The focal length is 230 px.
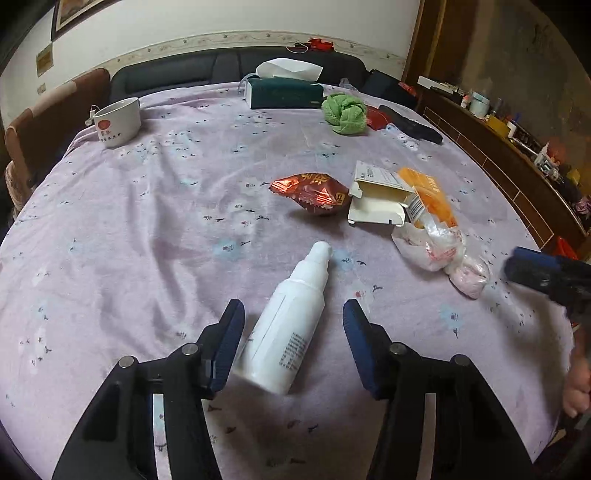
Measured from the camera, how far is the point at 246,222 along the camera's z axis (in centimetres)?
18.2

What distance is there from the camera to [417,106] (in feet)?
3.40

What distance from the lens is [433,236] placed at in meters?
0.14

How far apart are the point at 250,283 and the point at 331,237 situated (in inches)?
2.94

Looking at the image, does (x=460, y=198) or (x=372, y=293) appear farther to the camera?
(x=460, y=198)

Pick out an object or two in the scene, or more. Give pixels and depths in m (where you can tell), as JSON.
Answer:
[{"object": "purple tablecloth", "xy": [148, 222], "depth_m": 0.163}, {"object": "white spray bottle", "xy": [288, 325], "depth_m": 0.104}, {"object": "white cup", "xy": [118, 122], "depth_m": 0.231}, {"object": "red foil snack wrapper", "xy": [314, 192], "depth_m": 0.160}, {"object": "green cloth ball", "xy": [345, 113], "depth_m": 0.309}, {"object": "wooden sideboard", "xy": [517, 166]}]

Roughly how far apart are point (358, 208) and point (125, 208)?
21.8cm

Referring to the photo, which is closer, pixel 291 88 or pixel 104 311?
pixel 104 311

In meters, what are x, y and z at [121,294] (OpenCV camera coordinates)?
(-0.122, 0.034, 0.124)

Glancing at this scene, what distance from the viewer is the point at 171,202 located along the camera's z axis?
183 mm

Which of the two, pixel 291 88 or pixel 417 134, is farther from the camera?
pixel 417 134

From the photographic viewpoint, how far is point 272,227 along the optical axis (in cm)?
18.2

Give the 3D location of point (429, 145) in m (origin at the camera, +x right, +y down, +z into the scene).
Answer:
(0.288, -0.213, 0.386)

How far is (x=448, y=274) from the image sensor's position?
16.8cm

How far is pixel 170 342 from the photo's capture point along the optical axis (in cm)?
11.2

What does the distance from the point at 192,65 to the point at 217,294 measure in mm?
1519

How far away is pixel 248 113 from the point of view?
348mm

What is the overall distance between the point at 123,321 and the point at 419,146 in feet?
1.54
